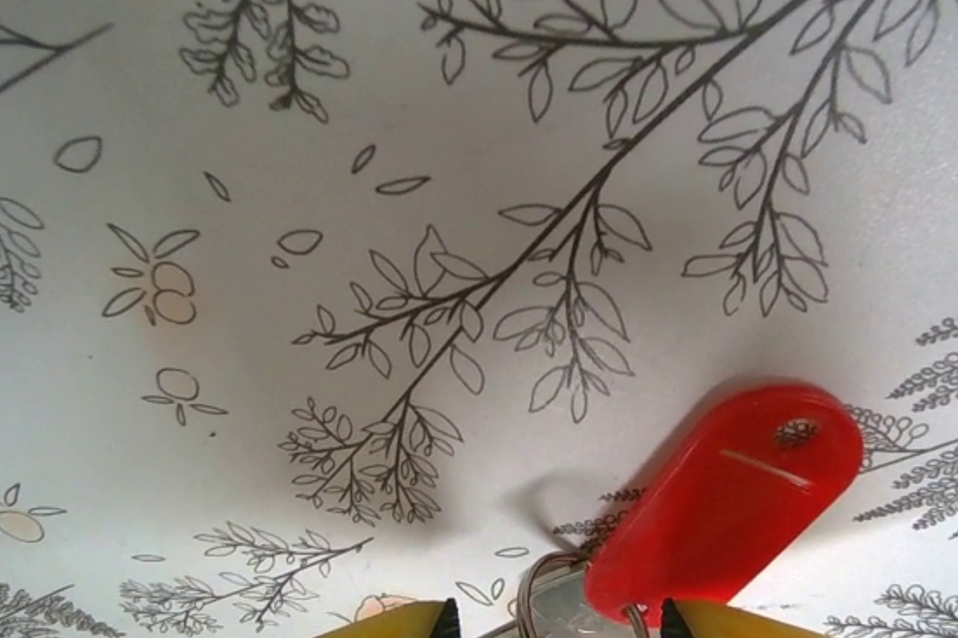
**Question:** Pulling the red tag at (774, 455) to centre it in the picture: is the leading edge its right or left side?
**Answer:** Left

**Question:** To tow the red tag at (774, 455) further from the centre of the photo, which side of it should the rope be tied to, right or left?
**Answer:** Right

